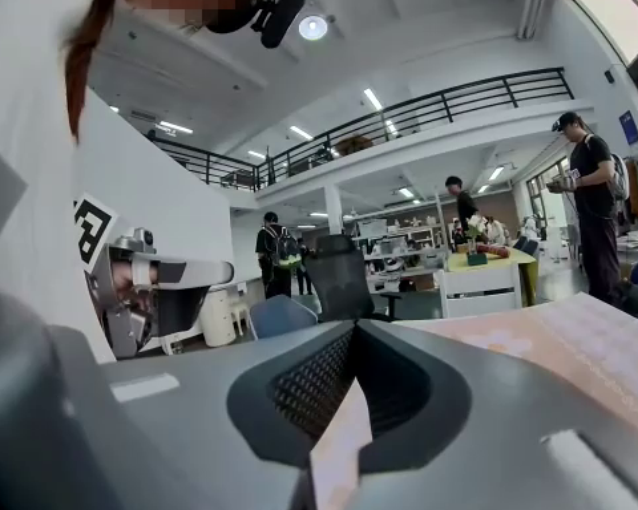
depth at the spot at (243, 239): 6.2 m.
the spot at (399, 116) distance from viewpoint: 3.3 m.
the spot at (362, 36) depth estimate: 2.9 m.
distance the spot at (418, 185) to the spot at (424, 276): 2.8 m.
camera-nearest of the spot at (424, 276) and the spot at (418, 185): The spot at (424, 276).
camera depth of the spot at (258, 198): 5.3 m.
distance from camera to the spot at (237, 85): 4.3 m.
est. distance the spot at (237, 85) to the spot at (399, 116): 4.5 m.
